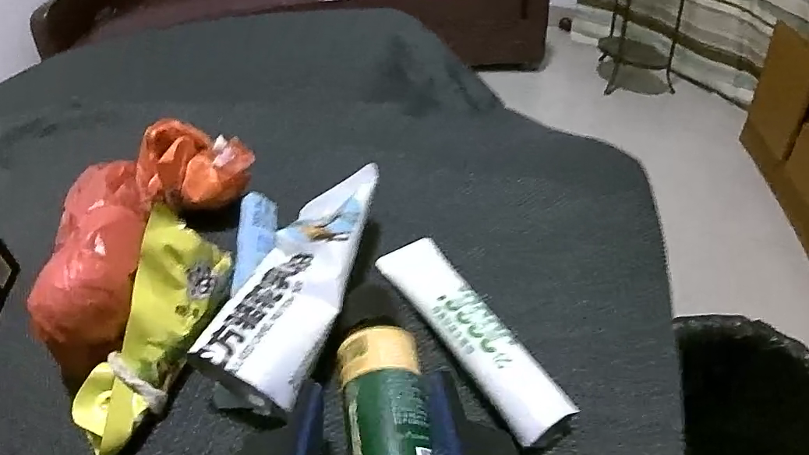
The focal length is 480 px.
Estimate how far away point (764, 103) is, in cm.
105.9
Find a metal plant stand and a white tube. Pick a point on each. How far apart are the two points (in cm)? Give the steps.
Metal plant stand: pixel (630, 51), depth ≈ 144.0 cm
White tube: pixel (534, 407), depth ≈ 12.0 cm
Gap in the image plane ≈ 123.4 cm
Depth gap = 144.0 - 12.0 = 132.0 cm
Total distance = √(gap in the image plane² + depth gap²) = √(123.4² + 132.0²) = 180.7 cm
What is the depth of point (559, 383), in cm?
13.8
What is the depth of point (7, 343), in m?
0.165
